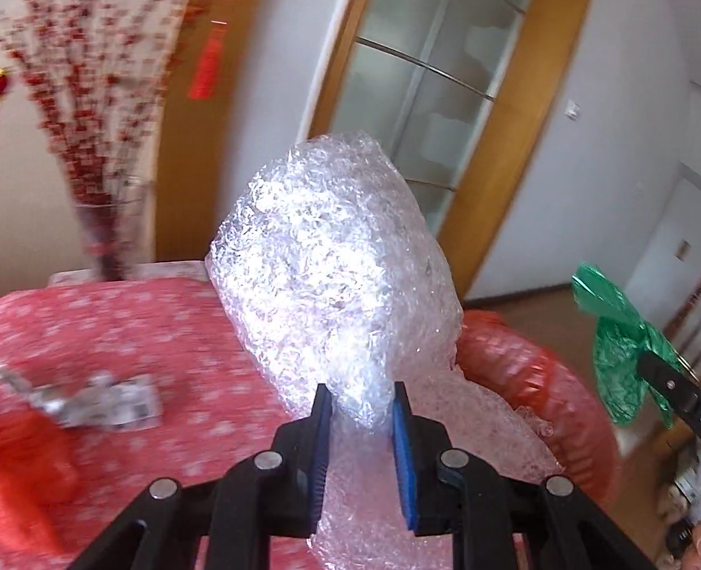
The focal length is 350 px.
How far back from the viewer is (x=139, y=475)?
17.2 centimetres

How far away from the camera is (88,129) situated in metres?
0.339

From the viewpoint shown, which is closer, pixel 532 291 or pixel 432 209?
pixel 432 209

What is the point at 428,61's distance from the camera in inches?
45.61

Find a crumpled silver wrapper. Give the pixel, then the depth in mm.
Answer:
[85,399], 185 mm

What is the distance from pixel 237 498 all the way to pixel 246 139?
2.764 feet

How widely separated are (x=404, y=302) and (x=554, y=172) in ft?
5.991

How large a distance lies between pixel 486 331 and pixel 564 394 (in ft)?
0.466

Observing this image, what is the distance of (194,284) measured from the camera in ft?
1.073

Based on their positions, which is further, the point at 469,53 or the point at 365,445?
the point at 469,53

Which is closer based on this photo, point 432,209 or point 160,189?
point 160,189

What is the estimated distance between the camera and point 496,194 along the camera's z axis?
4.744 feet

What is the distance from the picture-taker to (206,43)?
55.8 centimetres

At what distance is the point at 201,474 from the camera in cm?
19.0

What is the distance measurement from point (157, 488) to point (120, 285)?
0.970ft

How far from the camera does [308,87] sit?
0.757 m

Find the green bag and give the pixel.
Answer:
[617,348]

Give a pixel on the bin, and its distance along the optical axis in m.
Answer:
(533,369), 0.413 m

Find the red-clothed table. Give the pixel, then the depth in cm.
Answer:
(193, 348), 27.4 cm

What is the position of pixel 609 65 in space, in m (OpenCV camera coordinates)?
(1.379, -1.234, 1.205)

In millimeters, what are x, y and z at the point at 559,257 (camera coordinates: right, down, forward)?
(1490, -218, 2165)
